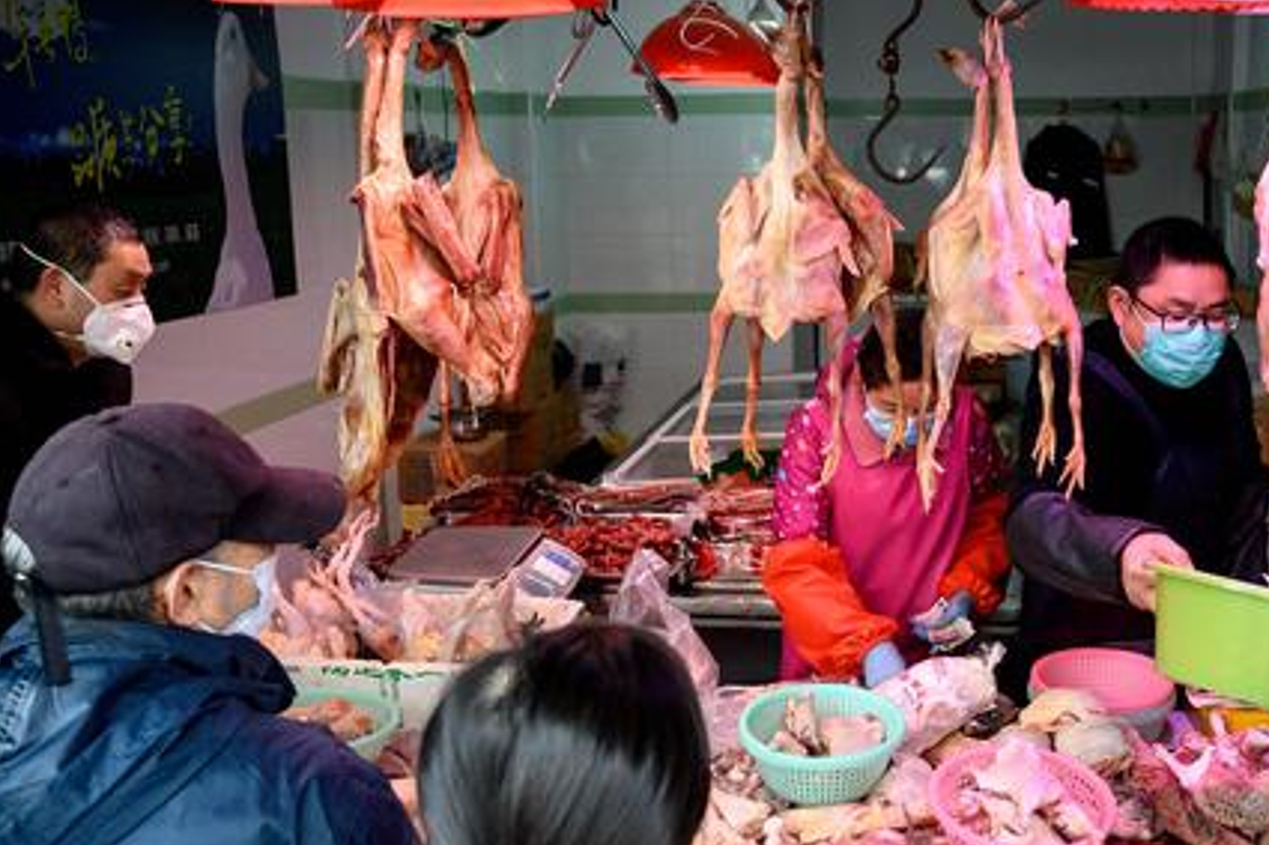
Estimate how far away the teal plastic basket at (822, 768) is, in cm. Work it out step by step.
Opposite edges: (737, 734), (907, 734)
Physical size ~ 32.1 cm
Apparent size = 907 - 737 = 170 px
Focal length ~ 1430 px
Distance from the camera = focal length * physical size / apparent size = 1430 * 32.1 / 170 = 270.0 cm
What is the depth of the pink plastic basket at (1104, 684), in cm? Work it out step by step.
Opposite edges: (1035, 661), (1173, 710)
Physical size ~ 32.3 cm
Apparent size = sqrt((1173 - 1035)**2 + (710 - 661)**2) = 146 px
Distance from the camera = focal length * physical size / apparent size = 1430 * 32.3 / 146 = 316.4 cm
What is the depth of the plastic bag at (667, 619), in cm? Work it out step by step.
Opposite edges: (615, 591), (718, 685)
Physical size ~ 35.2 cm
Apparent size = sqrt((718 - 615)**2 + (685 - 591)**2) = 139 px
Distance from the camera = focal length * physical size / apparent size = 1430 * 35.2 / 139 = 362.1 cm
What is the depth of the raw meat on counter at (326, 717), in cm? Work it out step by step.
Opposite edges: (292, 706), (366, 735)
Physical size ~ 16.5 cm
Apparent size = sqrt((366 - 292)**2 + (735 - 706)**2) = 79 px
Distance from the camera = focal length * physical size / apparent size = 1430 * 16.5 / 79 = 298.7 cm
